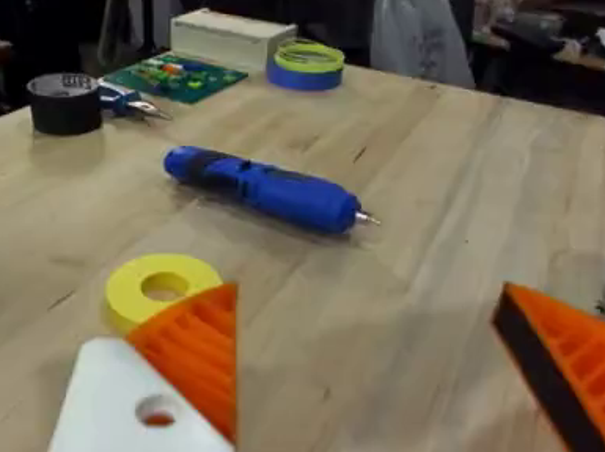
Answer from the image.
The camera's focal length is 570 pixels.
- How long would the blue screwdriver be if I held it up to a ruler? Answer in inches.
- Estimated 8.7 inches.
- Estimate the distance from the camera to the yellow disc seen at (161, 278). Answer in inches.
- Somewhere near 17.7 inches.
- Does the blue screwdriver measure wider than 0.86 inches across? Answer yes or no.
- yes
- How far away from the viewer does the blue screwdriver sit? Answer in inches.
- Looks like 20.6 inches.
